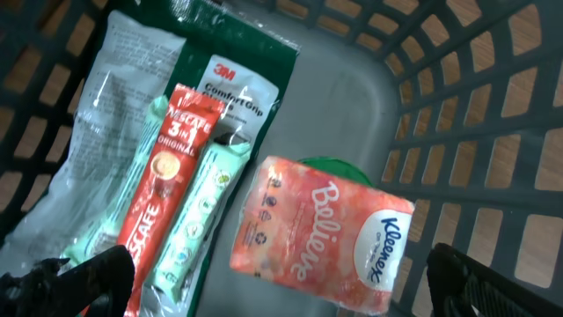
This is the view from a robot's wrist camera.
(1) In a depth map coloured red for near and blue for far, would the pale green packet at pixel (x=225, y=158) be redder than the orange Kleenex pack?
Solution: no
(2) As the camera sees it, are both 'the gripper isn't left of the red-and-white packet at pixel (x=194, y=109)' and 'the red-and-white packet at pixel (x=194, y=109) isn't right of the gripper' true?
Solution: yes
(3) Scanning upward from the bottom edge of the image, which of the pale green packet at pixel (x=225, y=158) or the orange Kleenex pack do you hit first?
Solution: the orange Kleenex pack
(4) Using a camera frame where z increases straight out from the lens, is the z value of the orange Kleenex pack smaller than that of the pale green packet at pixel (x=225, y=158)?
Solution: yes
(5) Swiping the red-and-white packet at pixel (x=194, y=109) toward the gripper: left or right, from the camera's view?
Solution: right
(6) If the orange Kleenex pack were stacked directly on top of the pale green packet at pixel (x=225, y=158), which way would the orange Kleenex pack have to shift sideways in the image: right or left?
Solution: left
